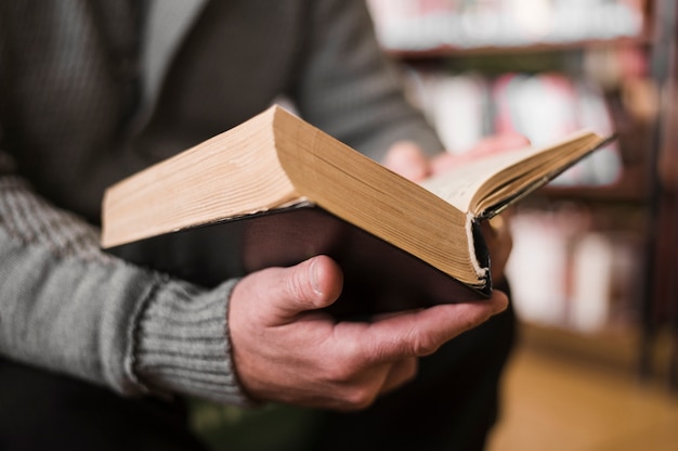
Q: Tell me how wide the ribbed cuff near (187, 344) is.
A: Just about 7.4 centimetres.
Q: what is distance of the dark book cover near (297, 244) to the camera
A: Roughly 53.8 centimetres from the viewpoint.
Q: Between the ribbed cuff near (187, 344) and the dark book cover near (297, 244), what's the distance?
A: Best guess: 12.3 centimetres.
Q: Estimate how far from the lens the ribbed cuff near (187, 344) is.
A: I'd say 62.3 centimetres.
